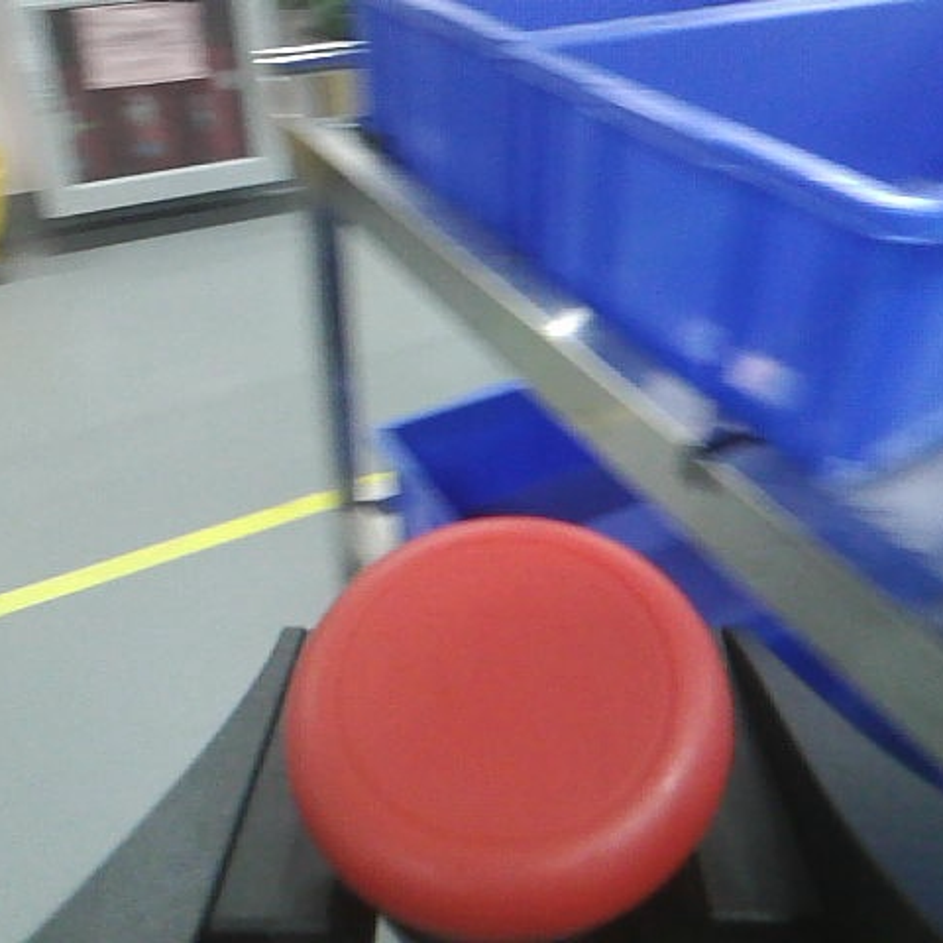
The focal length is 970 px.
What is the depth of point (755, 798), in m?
0.10
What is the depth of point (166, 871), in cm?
8.0
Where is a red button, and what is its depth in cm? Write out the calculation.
Position in the image: (511, 723)
Edges: (285, 729), (733, 729)
Size in pixels = 733 - 285 = 448 px
Real size: about 4.0 cm
Distance = focal length * real size / size in pixels = 970 * 4.0 / 448 = 8.7 cm
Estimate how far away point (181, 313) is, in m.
2.59
